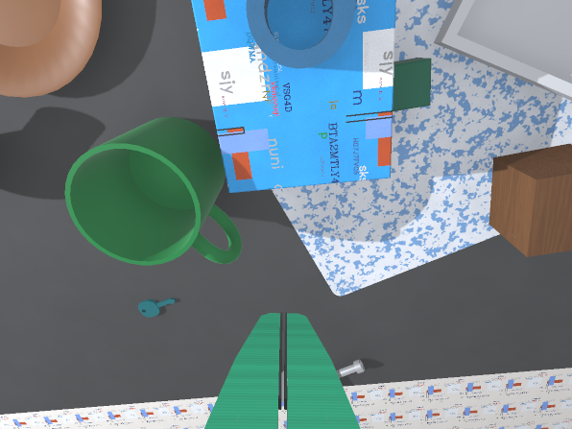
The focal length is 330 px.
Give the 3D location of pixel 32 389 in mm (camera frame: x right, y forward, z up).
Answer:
(-303, 390, -209)

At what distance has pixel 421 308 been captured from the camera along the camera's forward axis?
0.32 metres

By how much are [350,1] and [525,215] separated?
18.8 cm

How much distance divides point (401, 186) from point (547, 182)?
92 millimetres

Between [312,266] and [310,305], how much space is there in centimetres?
4.7

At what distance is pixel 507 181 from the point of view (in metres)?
0.24

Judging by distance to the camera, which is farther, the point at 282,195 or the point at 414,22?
the point at 282,195

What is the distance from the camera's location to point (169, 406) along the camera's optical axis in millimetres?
1455

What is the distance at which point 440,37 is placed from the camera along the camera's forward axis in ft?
0.70

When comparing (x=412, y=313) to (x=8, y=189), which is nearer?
(x=8, y=189)

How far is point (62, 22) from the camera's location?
212 millimetres

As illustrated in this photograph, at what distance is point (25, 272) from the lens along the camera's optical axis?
1.026 ft

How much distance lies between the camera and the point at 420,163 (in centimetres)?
25.8

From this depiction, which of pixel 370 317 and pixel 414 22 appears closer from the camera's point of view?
pixel 414 22

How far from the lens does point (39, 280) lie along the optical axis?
0.32m

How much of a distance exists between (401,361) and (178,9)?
38.2 cm

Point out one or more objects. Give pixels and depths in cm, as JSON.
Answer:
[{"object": "box", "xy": [298, 106], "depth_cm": 17.9}, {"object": "cube", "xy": [412, 83], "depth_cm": 20.5}, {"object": "bolt", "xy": [351, 369], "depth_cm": 35.1}, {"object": "block", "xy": [542, 200], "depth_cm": 21.6}, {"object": "mug", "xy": [150, 195], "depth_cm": 27.0}, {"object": "key", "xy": [153, 306], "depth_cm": 32.5}]

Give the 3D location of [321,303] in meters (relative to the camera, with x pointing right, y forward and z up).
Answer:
(0.034, 0.323, -0.088)
